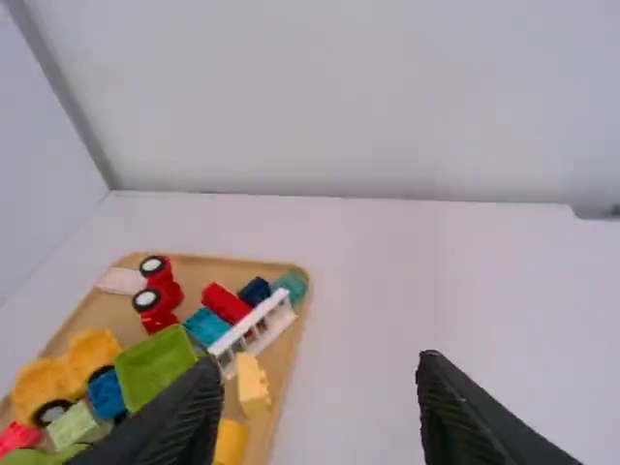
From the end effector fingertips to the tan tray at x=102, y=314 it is 43.2 centimeters.
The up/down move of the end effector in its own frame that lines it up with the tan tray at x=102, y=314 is 20.3 centimeters down.
